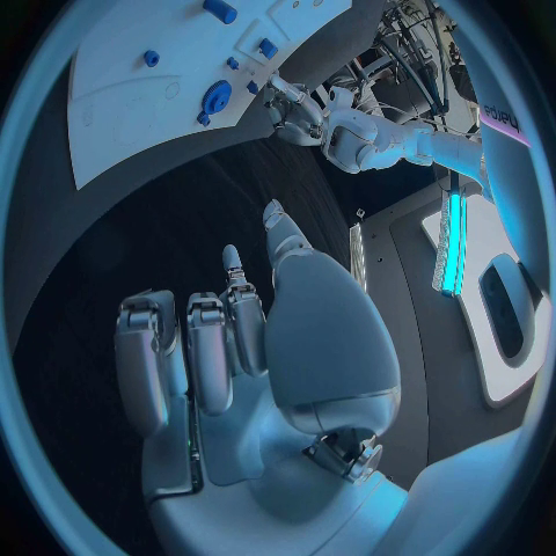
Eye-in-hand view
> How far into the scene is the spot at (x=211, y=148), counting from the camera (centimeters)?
37 cm from the camera.
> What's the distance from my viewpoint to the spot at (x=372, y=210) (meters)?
That's 2.31 m.
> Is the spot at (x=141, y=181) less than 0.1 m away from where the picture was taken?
No.
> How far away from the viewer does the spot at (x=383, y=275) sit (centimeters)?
Approximately 151 cm.
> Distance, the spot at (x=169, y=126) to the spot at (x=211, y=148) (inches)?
approx 9 in
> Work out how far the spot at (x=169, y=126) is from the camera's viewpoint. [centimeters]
It's about 18 cm away.
